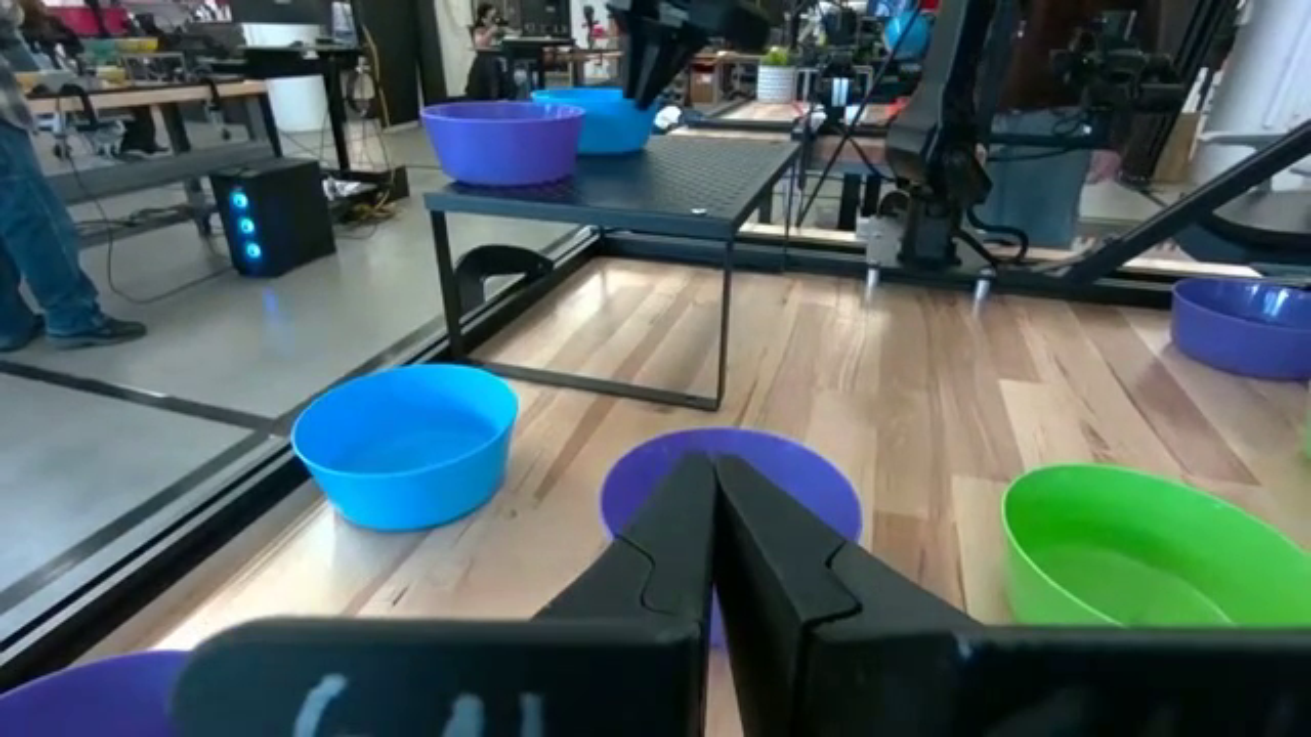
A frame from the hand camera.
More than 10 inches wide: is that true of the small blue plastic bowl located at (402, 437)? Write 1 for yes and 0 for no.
0
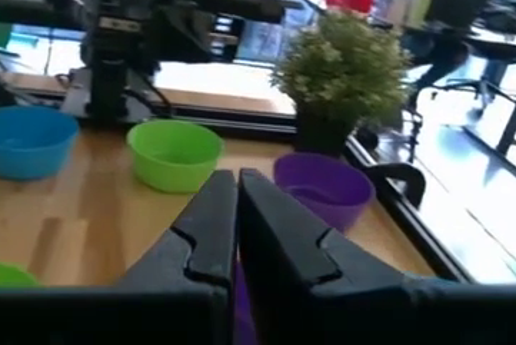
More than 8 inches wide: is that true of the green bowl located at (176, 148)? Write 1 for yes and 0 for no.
0
